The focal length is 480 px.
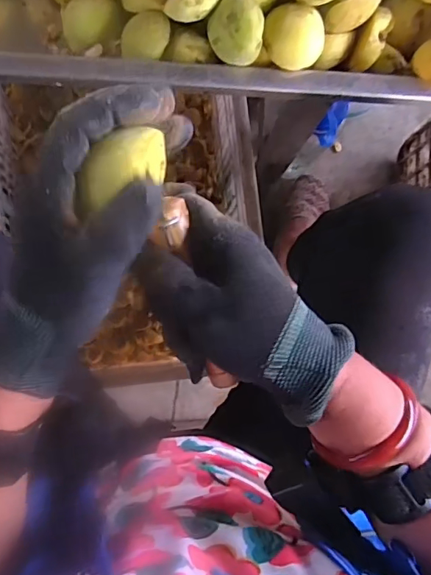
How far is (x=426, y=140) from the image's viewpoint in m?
0.84

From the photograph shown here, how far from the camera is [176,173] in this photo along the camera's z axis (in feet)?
2.47

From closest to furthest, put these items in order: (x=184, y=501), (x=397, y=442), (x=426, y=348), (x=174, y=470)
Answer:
(x=397, y=442), (x=184, y=501), (x=174, y=470), (x=426, y=348)

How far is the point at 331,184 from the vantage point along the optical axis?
91.0cm

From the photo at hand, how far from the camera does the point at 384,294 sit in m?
0.45

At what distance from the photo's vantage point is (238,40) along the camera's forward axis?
1.428 feet

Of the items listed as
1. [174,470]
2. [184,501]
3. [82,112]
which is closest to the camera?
[82,112]

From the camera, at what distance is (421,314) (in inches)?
17.08

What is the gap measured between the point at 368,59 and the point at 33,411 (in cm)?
44.2

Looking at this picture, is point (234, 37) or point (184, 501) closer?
point (184, 501)

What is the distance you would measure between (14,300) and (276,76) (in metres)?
0.35

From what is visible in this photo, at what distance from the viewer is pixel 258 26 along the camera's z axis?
1.422 feet

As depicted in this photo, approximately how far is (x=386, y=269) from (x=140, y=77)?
283 millimetres

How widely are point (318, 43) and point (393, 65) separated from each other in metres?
0.08

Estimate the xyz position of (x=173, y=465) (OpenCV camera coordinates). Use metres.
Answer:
(-0.034, 0.142, 0.366)

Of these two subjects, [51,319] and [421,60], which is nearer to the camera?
[51,319]

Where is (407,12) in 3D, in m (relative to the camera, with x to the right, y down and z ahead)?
(0.179, -0.259, 0.487)

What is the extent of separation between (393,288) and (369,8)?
0.25 m

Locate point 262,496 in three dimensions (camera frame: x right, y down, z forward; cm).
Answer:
(3.3, 14.9, 33.2)

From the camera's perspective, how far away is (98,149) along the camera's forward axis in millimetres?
225

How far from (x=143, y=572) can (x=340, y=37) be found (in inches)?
18.82

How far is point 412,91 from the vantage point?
1.565ft

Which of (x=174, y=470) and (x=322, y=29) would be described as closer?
(x=174, y=470)
